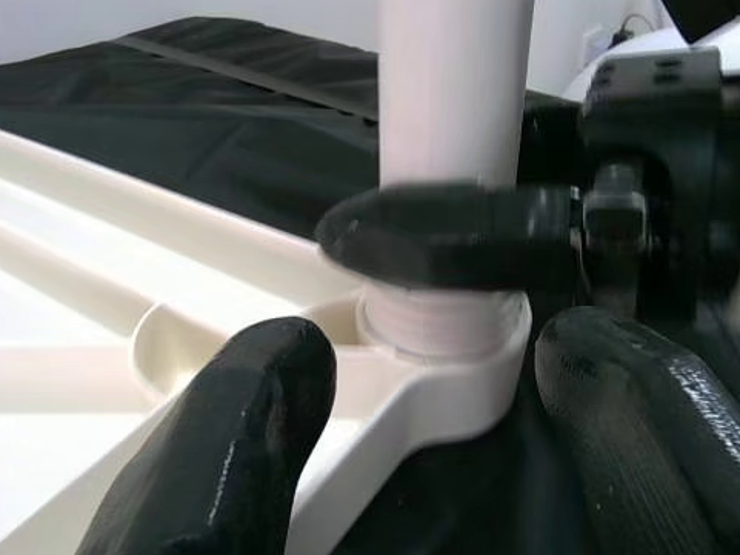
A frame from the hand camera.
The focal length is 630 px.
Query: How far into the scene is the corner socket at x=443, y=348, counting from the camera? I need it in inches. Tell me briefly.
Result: 6.8 inches, roughly.
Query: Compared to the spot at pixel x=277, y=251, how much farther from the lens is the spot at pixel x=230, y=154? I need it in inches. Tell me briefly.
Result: by 5.4 inches
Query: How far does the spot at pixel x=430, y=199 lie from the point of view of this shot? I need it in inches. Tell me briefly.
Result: About 5.8 inches.
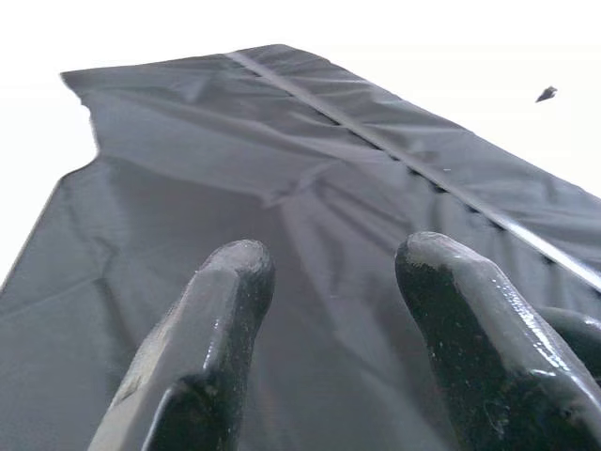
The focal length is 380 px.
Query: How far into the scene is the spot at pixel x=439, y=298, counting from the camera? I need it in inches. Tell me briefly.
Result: 3.0 inches, roughly.
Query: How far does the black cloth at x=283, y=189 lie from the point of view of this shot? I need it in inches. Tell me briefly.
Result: About 9.6 inches.
